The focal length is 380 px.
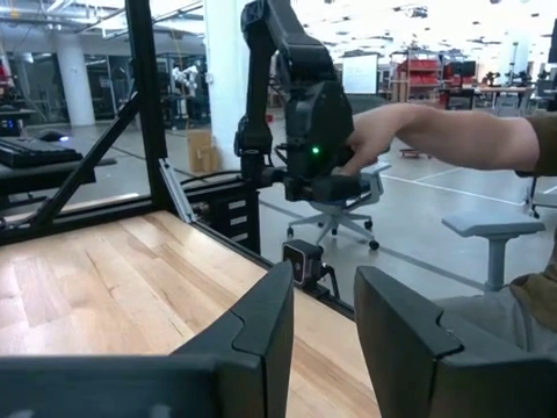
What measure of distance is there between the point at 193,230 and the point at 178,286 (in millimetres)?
204

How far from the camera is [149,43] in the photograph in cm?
71.8

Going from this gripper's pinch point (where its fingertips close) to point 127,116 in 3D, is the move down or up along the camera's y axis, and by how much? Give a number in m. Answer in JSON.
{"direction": "up", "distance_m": 0.197}

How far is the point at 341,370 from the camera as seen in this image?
13.73 inches

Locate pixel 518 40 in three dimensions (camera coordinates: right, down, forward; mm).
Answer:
(2599, -1832, 3971)

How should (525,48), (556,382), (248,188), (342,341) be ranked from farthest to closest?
(525,48) → (248,188) → (342,341) → (556,382)

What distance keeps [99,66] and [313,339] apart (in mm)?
4426

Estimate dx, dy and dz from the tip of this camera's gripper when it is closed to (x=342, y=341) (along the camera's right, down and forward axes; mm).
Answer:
(54, 119, 280)

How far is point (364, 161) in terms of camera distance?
486mm

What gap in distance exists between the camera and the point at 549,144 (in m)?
0.510

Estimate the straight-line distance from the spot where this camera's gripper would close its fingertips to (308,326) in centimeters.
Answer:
32.5

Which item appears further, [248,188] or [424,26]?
[424,26]

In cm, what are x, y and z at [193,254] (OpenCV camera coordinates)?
(-13.4, 7.2, 59.5)

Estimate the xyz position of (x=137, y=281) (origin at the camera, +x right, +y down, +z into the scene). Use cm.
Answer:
(-19.2, 9.9, 51.5)

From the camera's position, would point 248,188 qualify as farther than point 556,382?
Yes

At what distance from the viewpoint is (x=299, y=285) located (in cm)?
47.3

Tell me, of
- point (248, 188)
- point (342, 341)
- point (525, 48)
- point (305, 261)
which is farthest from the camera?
point (525, 48)

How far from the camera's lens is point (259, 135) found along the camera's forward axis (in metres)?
0.903

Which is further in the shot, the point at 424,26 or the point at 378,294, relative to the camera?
the point at 424,26

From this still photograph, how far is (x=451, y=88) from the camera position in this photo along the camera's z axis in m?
4.154

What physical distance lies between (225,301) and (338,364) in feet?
0.548

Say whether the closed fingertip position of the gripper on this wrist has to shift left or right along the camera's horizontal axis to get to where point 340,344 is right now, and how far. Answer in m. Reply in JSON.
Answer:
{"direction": "right", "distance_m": 0.051}

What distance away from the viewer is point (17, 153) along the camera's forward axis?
904 millimetres

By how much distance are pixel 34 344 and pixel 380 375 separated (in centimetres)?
42.9

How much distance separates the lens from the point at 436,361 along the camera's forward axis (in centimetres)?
5.8

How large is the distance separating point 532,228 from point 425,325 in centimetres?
80.0

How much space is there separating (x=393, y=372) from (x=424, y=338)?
1.6 centimetres
